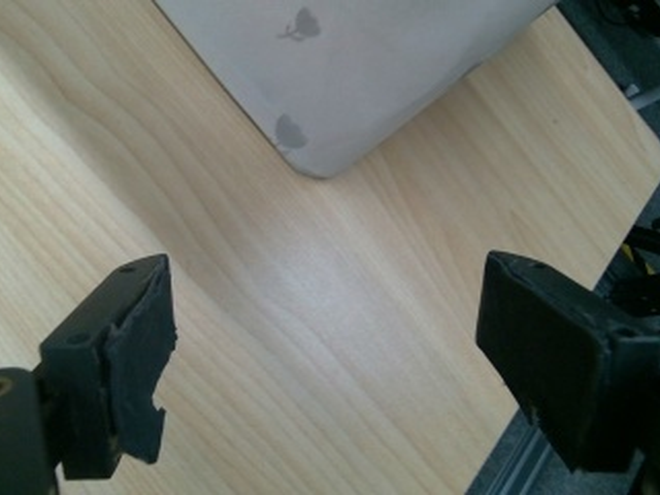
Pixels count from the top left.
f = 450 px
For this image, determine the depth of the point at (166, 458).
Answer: 7.2 inches.
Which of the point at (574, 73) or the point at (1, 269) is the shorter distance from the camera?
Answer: The point at (1, 269).
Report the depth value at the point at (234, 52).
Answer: 8.1 inches.
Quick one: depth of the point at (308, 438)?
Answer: 8.3 inches.
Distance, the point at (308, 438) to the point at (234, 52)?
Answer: 7.2 inches.
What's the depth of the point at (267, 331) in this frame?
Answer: 8.4 inches.
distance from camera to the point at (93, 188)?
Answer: 7.6 inches.
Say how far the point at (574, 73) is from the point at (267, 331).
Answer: 12.8 inches.
